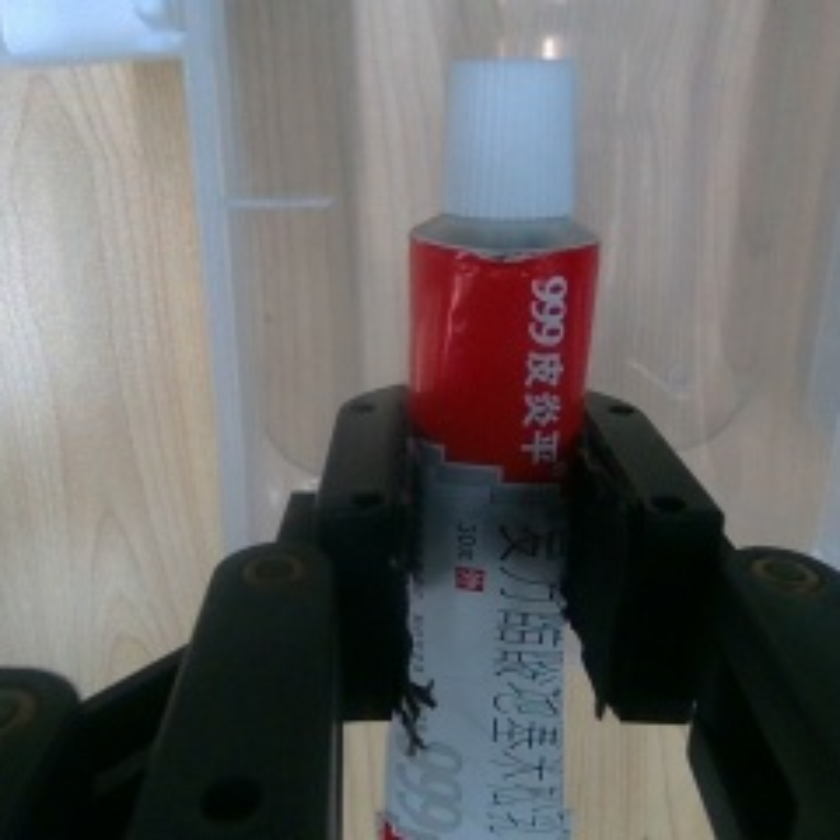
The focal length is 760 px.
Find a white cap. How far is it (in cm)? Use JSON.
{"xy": [509, 113], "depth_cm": 8.2}
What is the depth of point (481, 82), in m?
0.082
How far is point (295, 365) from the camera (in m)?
0.240
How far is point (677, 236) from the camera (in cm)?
25.2
